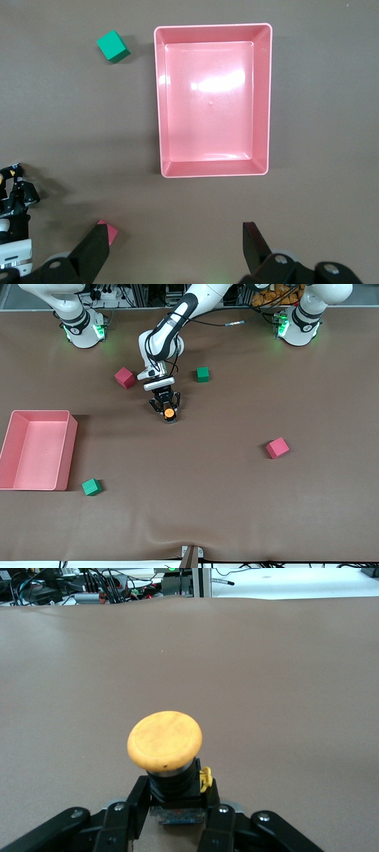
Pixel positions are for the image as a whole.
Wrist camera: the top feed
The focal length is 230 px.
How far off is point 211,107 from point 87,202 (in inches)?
16.77

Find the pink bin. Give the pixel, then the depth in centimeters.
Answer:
[266,100], 49.4 centimeters

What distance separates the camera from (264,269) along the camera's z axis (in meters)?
0.098

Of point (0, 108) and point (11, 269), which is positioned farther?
point (0, 108)

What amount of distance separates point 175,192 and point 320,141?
0.409 m

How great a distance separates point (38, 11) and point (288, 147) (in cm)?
70.4

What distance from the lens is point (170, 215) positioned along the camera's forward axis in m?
0.638

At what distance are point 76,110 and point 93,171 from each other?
0.540 feet

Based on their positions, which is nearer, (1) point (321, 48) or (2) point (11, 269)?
(2) point (11, 269)

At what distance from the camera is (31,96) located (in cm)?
57.9

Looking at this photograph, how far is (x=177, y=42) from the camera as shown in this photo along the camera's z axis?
0.544 meters

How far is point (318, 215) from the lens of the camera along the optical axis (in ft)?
2.088

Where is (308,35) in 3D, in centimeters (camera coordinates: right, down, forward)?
(28.6, -26.1, 55.1)

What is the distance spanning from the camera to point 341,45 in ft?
1.820

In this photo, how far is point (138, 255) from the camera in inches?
26.01

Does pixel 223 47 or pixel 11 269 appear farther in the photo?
pixel 223 47

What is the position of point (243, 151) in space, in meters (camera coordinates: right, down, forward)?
(0.138, 0.022, 0.605)

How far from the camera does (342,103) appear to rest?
580 millimetres
